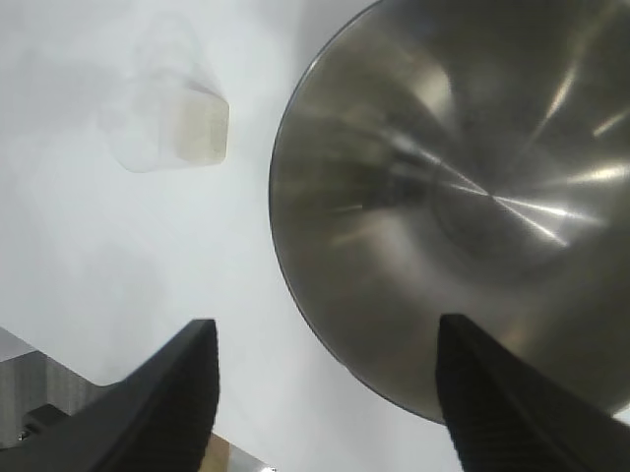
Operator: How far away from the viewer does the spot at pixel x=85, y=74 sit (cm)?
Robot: 47.8 centimetres.
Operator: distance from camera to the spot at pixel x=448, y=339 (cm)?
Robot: 11.1 centimetres.
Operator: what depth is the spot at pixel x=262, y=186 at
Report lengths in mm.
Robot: 391 millimetres.
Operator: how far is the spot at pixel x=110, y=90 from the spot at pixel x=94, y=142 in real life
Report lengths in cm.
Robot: 5.1 centimetres.
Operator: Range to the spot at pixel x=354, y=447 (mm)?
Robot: 366 millimetres.
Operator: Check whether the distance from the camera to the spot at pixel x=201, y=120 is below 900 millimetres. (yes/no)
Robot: Yes.
